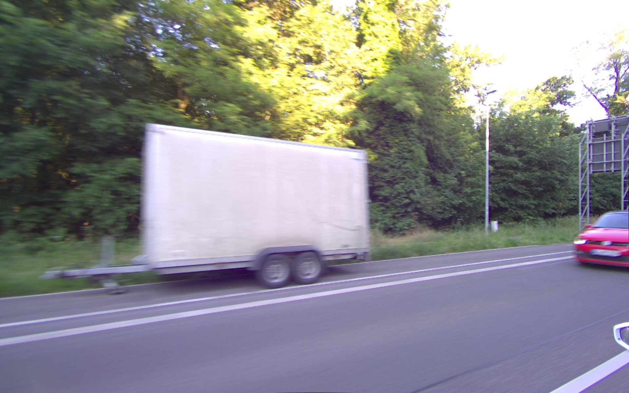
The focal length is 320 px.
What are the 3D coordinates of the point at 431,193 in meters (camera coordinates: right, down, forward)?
(6.69, -0.28, 18.82)

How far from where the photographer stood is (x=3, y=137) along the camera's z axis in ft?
31.1

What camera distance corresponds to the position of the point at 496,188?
2401 cm

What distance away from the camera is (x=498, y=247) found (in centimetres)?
1222

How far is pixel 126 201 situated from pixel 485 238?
45.6 ft

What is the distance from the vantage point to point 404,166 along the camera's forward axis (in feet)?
55.0

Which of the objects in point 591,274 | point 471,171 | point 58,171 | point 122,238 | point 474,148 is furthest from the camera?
point 474,148

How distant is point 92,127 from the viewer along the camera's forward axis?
34.2 feet

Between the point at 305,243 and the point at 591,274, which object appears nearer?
the point at 305,243

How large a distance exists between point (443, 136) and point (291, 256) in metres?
16.5

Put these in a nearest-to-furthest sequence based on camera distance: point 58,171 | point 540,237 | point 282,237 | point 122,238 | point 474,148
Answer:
1. point 282,237
2. point 122,238
3. point 58,171
4. point 540,237
5. point 474,148

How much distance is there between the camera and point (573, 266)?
322 inches

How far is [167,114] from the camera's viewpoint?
1152cm

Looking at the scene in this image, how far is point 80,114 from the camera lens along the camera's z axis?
1027cm

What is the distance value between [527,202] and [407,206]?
12.3 meters

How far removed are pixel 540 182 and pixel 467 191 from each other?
25.4ft

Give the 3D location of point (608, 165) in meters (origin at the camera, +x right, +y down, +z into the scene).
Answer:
(16.02, -1.76, 17.73)

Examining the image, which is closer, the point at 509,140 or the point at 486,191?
the point at 486,191

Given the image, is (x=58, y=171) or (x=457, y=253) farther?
(x=58, y=171)

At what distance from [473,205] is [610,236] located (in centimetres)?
1380

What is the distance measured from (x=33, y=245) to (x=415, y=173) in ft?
51.8

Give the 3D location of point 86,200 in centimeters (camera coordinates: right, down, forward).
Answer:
(-736, 4, 1032)

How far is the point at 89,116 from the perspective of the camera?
10.2 m
